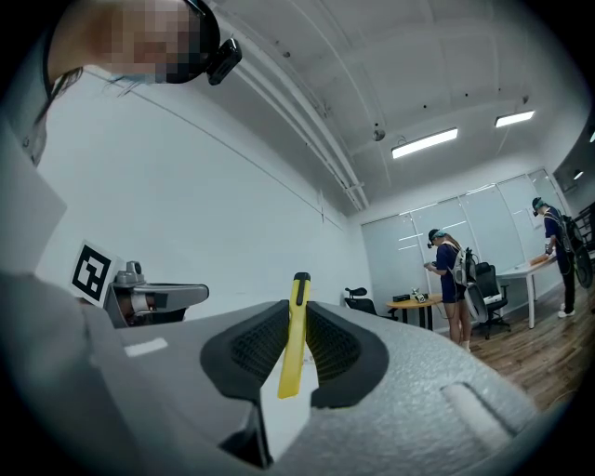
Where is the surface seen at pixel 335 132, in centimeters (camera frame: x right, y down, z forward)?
(56.2, -156.2, 181.1)

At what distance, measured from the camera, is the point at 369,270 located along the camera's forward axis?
8.630 ft

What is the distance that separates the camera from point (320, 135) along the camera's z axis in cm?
149.3

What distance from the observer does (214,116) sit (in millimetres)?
915

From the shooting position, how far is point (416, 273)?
2056mm

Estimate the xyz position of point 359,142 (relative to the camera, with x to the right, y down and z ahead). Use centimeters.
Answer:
(121.2, -183.8, 235.3)

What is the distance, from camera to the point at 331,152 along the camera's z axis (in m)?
1.743

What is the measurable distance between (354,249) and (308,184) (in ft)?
5.693

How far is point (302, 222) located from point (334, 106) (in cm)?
208.9

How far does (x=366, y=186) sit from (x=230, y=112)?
308.1 cm

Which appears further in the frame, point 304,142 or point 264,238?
point 304,142

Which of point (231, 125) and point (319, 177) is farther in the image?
point (319, 177)

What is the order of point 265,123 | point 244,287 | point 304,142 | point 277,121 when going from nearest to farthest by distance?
point 244,287 < point 265,123 < point 277,121 < point 304,142

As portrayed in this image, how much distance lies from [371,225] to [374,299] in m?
1.547

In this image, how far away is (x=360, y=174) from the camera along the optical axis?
296.9 cm

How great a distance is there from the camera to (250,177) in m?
1.116

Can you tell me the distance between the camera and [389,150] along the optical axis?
2.266 meters
